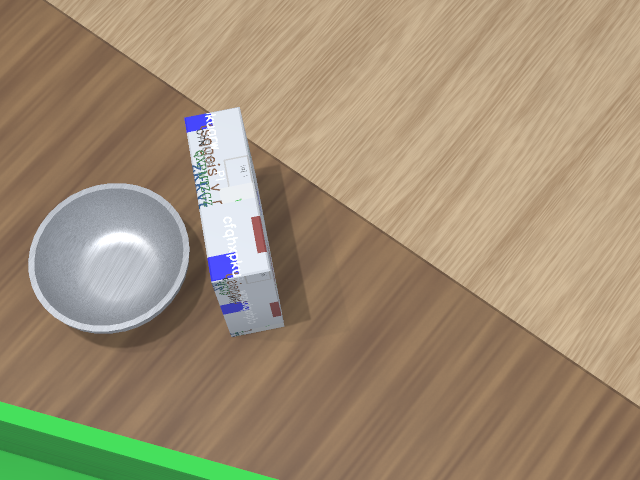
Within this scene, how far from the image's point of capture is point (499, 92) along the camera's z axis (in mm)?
1392

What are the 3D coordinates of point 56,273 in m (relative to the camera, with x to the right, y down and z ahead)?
(-0.134, 0.017, 0.618)

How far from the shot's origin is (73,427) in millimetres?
516

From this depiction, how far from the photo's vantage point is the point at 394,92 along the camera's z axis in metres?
1.401

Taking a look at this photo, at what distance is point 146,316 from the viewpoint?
587mm

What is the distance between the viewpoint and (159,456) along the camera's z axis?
1.668 feet

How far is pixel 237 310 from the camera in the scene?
1.899 feet

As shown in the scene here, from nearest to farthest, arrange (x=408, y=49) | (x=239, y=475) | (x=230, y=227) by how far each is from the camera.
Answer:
(x=239, y=475) < (x=230, y=227) < (x=408, y=49)

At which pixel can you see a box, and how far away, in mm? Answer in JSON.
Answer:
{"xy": [233, 222], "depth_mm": 556}

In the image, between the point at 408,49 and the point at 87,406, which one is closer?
the point at 87,406

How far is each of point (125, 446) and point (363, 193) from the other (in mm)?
859

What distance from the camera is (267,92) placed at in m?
1.411

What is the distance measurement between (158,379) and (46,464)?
6.7 cm

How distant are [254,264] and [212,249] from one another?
0.068ft

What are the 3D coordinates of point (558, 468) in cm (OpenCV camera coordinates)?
(11.2, 10.7, 57.1)

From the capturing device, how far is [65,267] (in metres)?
0.622

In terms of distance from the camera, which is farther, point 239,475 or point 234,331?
point 234,331

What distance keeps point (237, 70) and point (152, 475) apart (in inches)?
37.17
